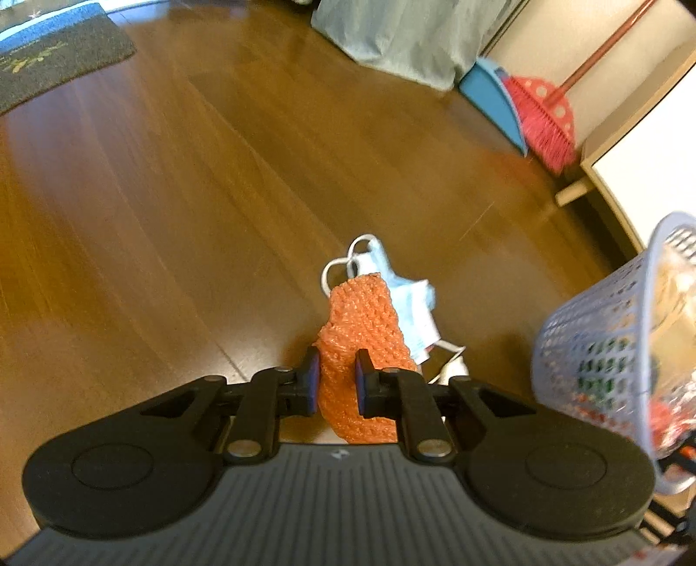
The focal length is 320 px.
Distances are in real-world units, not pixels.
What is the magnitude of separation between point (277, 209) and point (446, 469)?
0.943ft

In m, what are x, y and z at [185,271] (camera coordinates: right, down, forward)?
(-0.126, -0.006, 0.245)

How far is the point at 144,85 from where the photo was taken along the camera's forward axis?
0.315m

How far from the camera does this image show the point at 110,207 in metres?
0.238

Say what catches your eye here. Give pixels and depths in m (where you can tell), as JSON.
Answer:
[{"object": "orange foam net", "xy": [363, 322]}, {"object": "dark mat", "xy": [57, 61]}, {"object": "blue dustpan", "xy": [494, 105], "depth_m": 0.639}, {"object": "basket", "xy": [609, 331]}, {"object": "pale cabinet", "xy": [644, 174]}, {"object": "mask", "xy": [409, 301], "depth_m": 0.261}]

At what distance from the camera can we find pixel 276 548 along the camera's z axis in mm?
35

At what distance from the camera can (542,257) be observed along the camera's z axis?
47.8cm

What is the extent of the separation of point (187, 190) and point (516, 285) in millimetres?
422

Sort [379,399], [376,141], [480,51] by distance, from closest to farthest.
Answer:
[379,399], [376,141], [480,51]

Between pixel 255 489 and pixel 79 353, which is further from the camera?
pixel 79 353

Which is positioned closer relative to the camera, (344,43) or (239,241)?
(239,241)

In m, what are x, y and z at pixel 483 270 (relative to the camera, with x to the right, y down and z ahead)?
(0.184, -0.011, 0.392)

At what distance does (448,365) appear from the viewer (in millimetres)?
289

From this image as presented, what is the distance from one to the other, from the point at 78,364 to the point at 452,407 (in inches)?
9.66

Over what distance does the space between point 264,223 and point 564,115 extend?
80.5cm

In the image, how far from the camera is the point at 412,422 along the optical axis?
0.070 m

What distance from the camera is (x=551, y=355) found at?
287 millimetres

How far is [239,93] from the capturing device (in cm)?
36.9
